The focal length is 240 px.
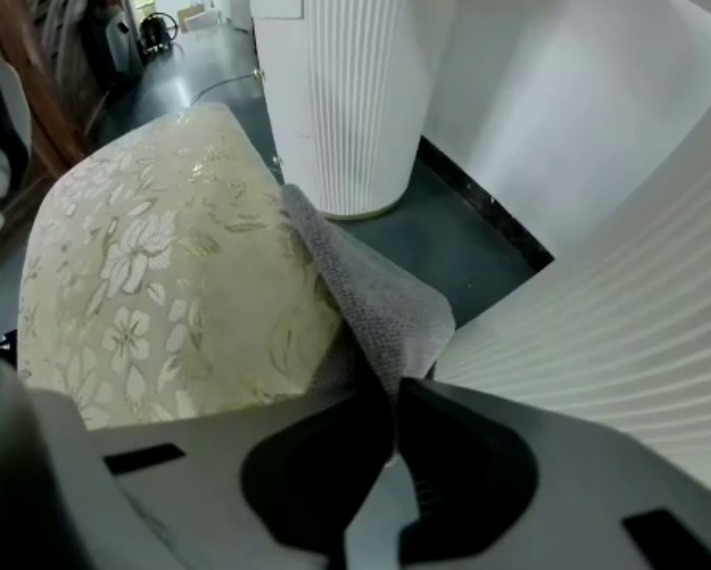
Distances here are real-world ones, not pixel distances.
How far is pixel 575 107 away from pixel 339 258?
0.623 m

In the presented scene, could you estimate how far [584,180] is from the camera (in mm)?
372

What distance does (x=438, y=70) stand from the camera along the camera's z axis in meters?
0.371

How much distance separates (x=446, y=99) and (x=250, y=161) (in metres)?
0.746

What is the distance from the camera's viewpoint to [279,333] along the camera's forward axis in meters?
0.119

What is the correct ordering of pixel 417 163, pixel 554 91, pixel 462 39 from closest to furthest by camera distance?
1. pixel 554 91
2. pixel 462 39
3. pixel 417 163

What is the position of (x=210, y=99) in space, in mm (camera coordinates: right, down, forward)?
(-855, -1002, 1044)

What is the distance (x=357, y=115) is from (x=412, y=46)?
0.161 meters

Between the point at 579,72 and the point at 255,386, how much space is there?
2.318 feet

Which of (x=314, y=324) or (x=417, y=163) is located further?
(x=417, y=163)

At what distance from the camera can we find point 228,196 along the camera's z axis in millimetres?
144

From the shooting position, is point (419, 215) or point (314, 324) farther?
point (419, 215)

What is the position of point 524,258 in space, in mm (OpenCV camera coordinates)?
(526, -74, 640)

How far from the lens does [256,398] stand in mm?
112

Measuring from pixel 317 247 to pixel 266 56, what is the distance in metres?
0.479

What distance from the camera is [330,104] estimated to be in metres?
0.374

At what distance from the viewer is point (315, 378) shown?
0.378ft

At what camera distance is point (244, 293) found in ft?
0.407

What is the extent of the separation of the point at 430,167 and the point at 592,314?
2.682 feet

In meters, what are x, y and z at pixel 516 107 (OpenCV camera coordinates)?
(0.394, -0.444, 0.424)

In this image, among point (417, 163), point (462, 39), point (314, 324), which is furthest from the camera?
point (417, 163)

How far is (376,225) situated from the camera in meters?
0.682

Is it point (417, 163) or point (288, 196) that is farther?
point (417, 163)
